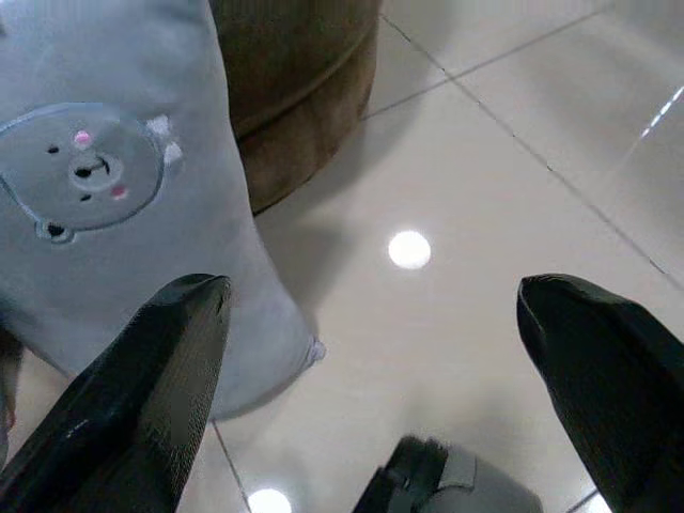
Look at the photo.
[request] The point at (667,440) is it farther from camera than the point at (32,191)?
a. Yes
b. No
[reply] b.
[request] distance camera the point at (397,281)
a. 97.3 centimeters
b. 28.9 centimeters
c. 53.0 centimeters
[reply] c.
[request] Check whether the distance from the camera to the pillow located at (96,203) is below 10 centimeters.
a. Yes
b. No
[reply] b.
[request] What's the straight distance from the point at (55,112) over to the pillow located at (96,203)?
a. 2.8 centimeters
b. 4.8 centimeters
[reply] b.
[request] Give the 3D distance separating the point at (384,107) and the point at (32,191).
a. 26.1 centimeters
b. 55.2 centimeters
c. 12.4 centimeters
[reply] b.
